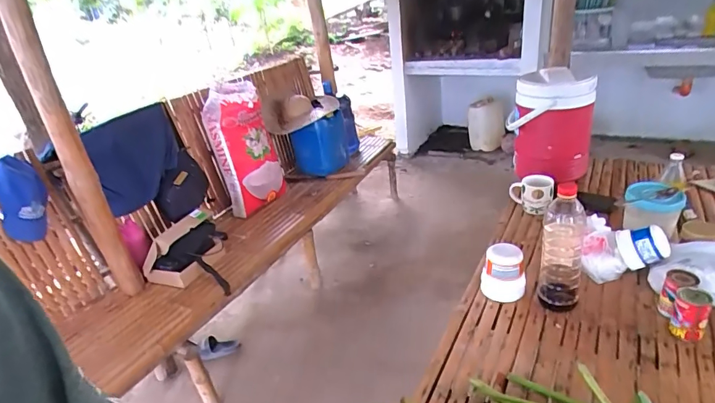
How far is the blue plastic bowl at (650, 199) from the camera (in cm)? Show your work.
Edge pixels: (624, 194), (686, 199)
Real span ≈ 15.2 cm
Apparent span = √((686 − 624)² + (199 − 194)²) = 62 px
Focal length ≈ 440 px
Distance from the camera = focal length × real span ÷ apparent span = 440 × 15.2 ÷ 62 = 107.9 cm
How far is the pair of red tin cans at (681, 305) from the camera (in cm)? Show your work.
Edge pixels: (684, 270), (684, 341)
Real span ≈ 13.2 cm
Apparent span = 341 − 270 = 71 px
Distance from the camera = focal length × real span ÷ apparent span = 440 × 13.2 ÷ 71 = 81.8 cm
